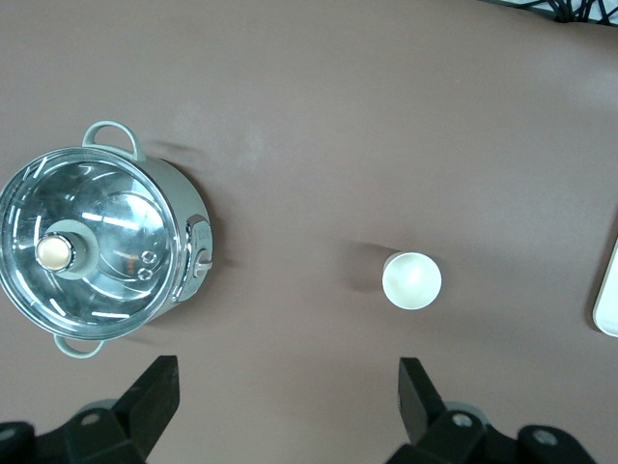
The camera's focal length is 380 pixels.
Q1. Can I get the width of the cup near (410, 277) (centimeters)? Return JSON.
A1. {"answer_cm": 7.6}

